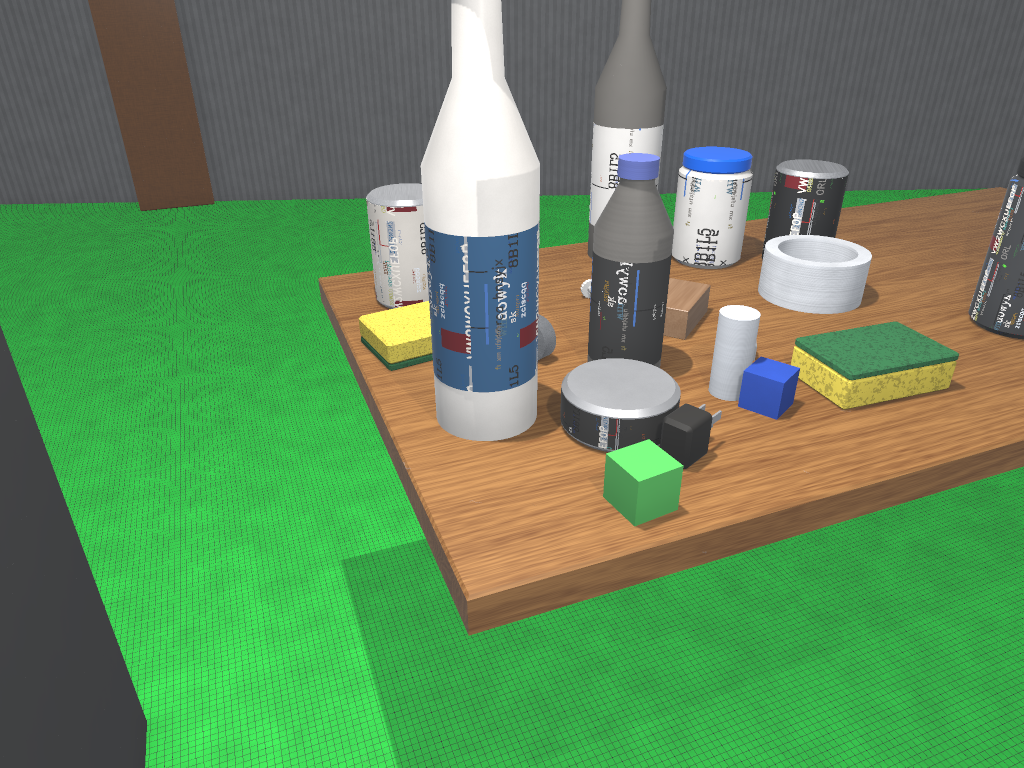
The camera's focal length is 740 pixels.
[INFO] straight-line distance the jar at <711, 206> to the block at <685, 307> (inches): 7.4
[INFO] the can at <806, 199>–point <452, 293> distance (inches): 18.9
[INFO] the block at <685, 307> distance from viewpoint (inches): 26.3
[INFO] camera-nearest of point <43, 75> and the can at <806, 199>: can at <806, 199>
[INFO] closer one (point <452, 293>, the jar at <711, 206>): point <452, 293>
